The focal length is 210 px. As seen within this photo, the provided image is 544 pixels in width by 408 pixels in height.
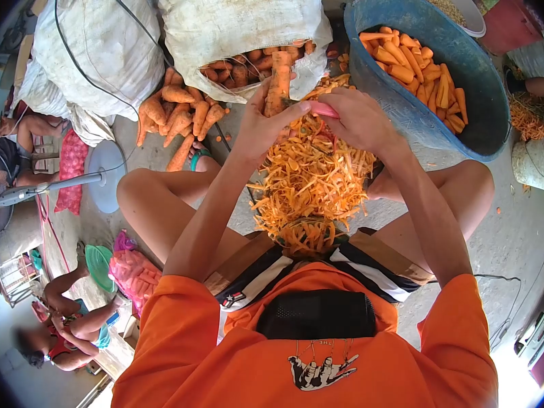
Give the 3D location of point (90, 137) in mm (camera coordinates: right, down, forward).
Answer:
(-1009, -368, 793)

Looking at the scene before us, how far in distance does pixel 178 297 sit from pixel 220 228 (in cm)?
13.0

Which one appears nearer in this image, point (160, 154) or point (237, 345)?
point (237, 345)

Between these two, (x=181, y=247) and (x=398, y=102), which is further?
(x=398, y=102)

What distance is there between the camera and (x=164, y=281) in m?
0.283

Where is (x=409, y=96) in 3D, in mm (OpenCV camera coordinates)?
(355, -281, 408)

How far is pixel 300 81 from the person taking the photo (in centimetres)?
63.6

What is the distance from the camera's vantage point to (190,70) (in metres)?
0.548

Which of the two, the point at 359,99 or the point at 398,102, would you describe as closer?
the point at 359,99

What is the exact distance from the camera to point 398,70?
0.550 meters

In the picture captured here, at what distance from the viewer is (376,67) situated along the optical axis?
1.333ft

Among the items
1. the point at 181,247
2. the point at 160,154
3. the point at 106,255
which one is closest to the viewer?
the point at 181,247

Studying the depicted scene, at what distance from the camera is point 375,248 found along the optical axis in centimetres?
38.3

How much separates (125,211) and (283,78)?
0.357m

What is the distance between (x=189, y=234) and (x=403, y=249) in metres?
0.376

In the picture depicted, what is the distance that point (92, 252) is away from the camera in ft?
3.204

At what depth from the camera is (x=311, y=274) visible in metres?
0.373

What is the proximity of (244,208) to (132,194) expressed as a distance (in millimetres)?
534

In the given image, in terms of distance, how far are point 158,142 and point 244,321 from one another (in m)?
0.853

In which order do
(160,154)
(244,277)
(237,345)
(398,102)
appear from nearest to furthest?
(237,345) < (244,277) < (398,102) < (160,154)

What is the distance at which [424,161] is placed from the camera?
70.0 centimetres

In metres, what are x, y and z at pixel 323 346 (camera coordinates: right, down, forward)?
(0.066, 0.184, 0.219)

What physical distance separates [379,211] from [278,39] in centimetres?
70.9
